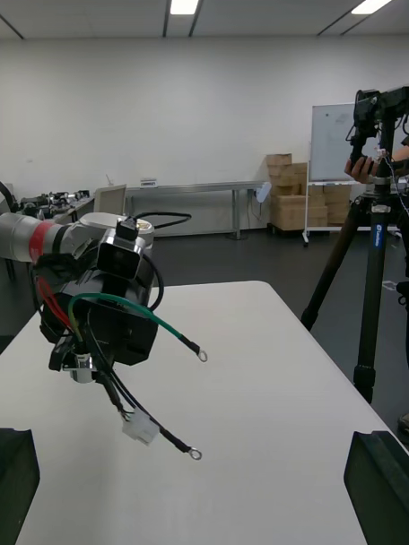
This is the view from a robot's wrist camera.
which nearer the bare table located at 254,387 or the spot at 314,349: the bare table located at 254,387
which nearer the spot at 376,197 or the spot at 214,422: the spot at 214,422
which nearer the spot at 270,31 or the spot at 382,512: the spot at 382,512
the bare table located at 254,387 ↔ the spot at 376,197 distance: 0.647 metres
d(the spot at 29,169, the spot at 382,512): 5.502 metres
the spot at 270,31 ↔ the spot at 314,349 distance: 5.122 metres
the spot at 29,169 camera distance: 4.774 metres
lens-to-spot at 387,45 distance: 4.824 metres
